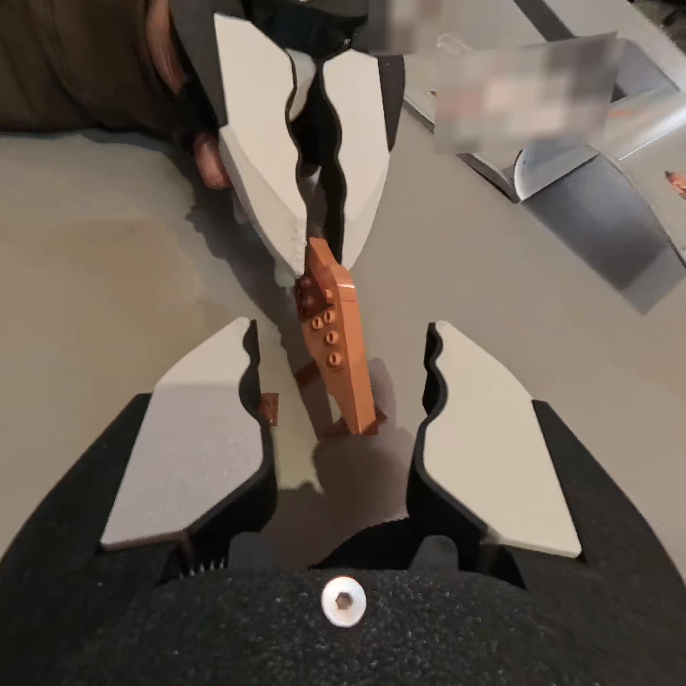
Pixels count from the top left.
(1) Does the assembly at 340,348 appear closer to the camera than the open booklet at 617,192 in this picture? Write 1 for yes and 0 for no.
Solution: 1
(2) How far does the camera sit from pixel 259,263 (mm)?
Solution: around 220 mm
(3) Along the viewing direction, how far away is pixel 243,348 (mm)?
Solution: around 108 mm
